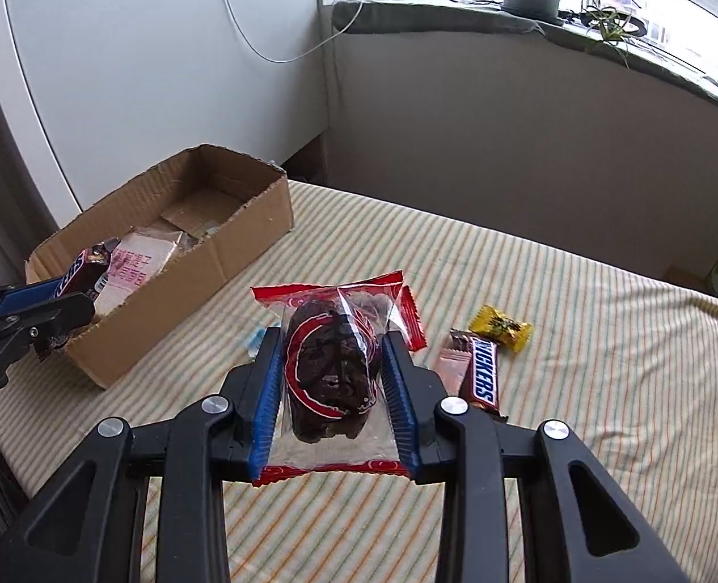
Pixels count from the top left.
Need depth of the surface at (x=246, y=139) from the camera. (in cm) Number only. 57.0
Estimate how far from the lens the yellow candy at (x=499, y=325) is. (in cm) Number only. 26.1
Where along the depth axis is the surface at (x=463, y=322), counting from the camera in cm? Number only. 27.5
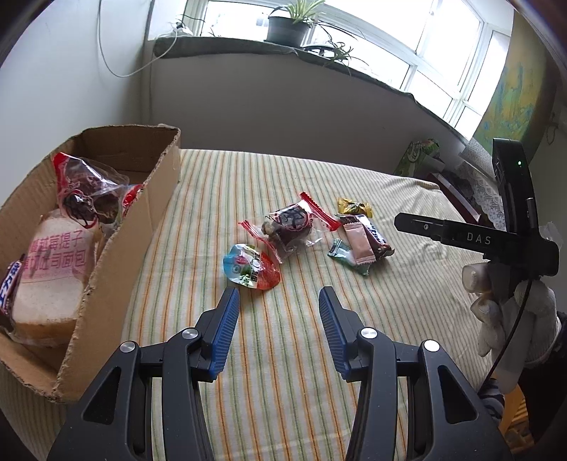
Need depth of the box at (x=152, y=220) from the camera. (in cm) Number only. 16.7
Estimate how far from the lens the jelly cup at (x=252, y=266) is. (in cm) Number only. 16.6
Where along the depth axis is the surface at (x=290, y=65), counting from the camera in cm? Number only. 51.9
